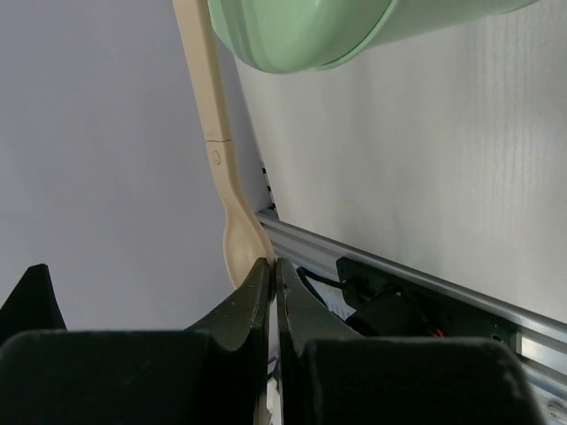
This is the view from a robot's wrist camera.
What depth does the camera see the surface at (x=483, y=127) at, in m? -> 0.225 m
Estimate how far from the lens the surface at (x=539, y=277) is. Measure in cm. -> 23.7 cm
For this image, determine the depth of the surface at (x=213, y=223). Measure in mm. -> 553 mm
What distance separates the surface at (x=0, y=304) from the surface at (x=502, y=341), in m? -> 0.534 m
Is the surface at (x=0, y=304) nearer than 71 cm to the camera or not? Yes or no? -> yes
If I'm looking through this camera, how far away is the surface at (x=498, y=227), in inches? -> 9.7 in
